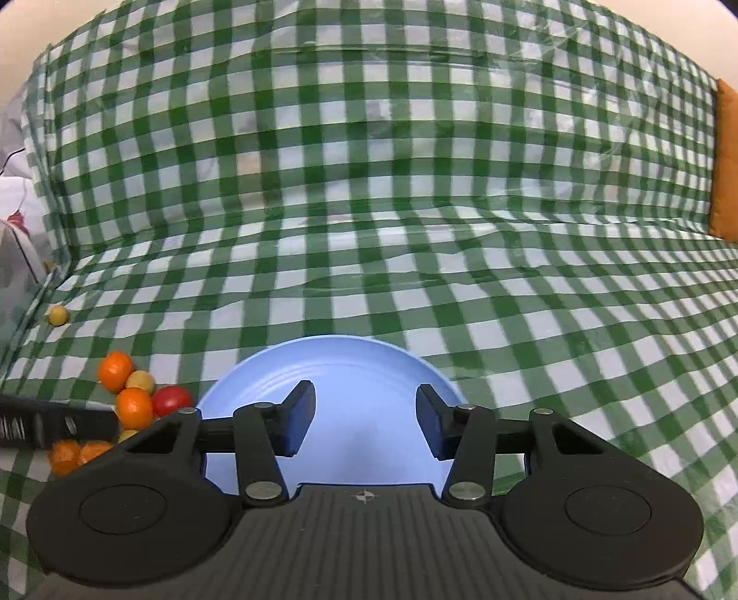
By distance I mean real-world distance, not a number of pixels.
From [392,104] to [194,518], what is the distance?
0.480 meters

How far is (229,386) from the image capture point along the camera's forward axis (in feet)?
0.775

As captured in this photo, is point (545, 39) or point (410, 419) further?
point (545, 39)

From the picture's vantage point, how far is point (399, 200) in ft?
1.568

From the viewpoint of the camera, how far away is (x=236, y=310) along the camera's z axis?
322mm

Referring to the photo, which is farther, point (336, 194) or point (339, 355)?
point (336, 194)

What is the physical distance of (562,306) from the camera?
31.9cm

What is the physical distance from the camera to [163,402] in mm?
230

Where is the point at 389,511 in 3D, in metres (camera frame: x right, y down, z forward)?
(0.004, 0.035, 0.052)

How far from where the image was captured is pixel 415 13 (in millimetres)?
342

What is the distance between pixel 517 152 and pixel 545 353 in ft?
1.074

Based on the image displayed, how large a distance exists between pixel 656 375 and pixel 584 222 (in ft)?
1.035

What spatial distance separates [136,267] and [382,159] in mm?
364

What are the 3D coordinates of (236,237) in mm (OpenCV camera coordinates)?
(-170, -92, 428)

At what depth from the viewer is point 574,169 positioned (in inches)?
18.04

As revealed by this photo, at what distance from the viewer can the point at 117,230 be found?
1.384 ft

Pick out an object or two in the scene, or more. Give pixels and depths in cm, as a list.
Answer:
- plate (355,365): 26.5 cm
- cloth (369,208): 47.2 cm

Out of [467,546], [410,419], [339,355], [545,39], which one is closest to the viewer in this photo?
[467,546]
